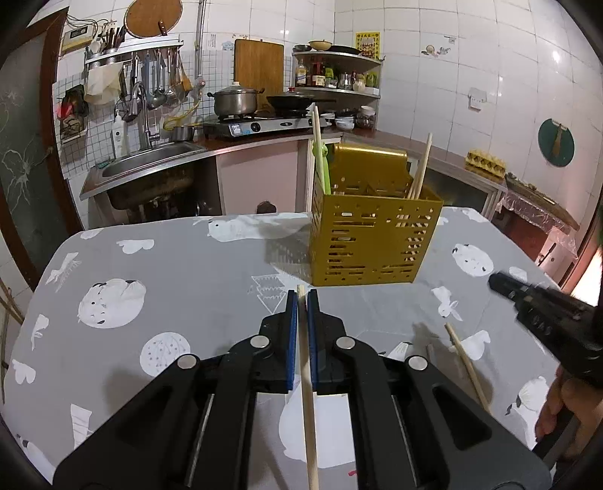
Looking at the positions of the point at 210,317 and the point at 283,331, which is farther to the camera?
the point at 210,317

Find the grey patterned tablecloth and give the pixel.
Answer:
(181,271)

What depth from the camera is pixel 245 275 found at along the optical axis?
30.2 centimetres

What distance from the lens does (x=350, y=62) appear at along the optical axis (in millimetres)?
1487

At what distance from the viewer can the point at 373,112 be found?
169.1 cm

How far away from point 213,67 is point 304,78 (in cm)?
77.0

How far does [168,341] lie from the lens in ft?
0.679

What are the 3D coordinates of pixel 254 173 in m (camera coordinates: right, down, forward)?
(-0.249, -0.352, 1.175)

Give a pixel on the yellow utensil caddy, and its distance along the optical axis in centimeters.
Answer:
[373,241], 26.5 centimeters

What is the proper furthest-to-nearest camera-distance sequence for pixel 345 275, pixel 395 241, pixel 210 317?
pixel 345 275 → pixel 395 241 → pixel 210 317

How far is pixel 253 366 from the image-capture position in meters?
0.068

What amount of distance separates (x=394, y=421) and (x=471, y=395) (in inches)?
9.07

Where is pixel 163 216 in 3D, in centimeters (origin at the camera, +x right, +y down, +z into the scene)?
(-74.9, -13.1, 110.5)

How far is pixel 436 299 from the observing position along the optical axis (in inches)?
10.95

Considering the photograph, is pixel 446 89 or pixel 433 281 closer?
pixel 433 281

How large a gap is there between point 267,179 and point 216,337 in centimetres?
113.8

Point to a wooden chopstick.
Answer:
(308,396)

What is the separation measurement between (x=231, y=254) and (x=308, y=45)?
191.8 cm

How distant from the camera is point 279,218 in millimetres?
414

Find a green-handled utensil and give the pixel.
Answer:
(323, 170)

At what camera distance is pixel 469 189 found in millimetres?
1025
